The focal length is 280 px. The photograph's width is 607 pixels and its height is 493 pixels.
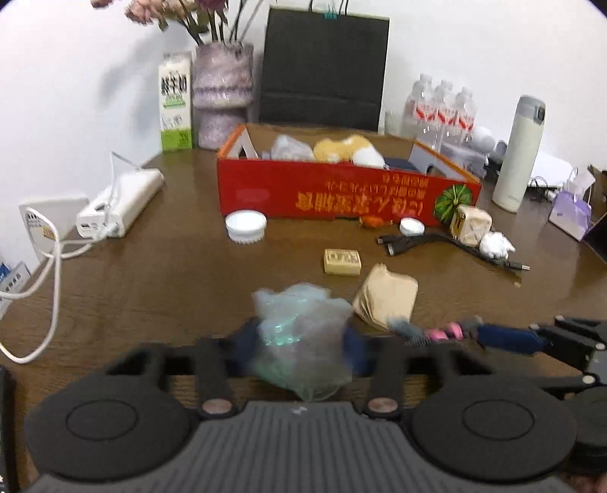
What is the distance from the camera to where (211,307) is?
207 mm

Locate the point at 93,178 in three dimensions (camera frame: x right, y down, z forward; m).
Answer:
(-0.641, -0.234, 0.681)

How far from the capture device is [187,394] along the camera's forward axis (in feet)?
0.470

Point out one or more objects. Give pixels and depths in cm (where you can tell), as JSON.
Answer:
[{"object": "power strip", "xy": [121, 201], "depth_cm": 28.2}, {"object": "crumpled clear plastic bag", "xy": [303, 334]}]

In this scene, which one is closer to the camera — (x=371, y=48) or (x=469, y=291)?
(x=469, y=291)

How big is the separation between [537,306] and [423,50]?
2.130 feet

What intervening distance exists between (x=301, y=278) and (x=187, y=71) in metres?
0.533

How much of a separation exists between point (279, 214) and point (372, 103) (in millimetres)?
381

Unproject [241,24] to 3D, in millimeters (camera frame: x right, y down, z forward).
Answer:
(-136, -522, 475)

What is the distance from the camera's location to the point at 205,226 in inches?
11.93

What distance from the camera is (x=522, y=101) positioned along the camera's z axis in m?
0.343

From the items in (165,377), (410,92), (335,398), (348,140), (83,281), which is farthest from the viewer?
(410,92)

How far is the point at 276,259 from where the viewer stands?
262mm

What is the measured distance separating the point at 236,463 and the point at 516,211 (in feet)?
1.989

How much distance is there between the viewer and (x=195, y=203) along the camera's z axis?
13.78 inches

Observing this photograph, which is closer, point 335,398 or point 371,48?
point 335,398

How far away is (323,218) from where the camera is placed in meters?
0.328

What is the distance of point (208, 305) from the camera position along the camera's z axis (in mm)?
208
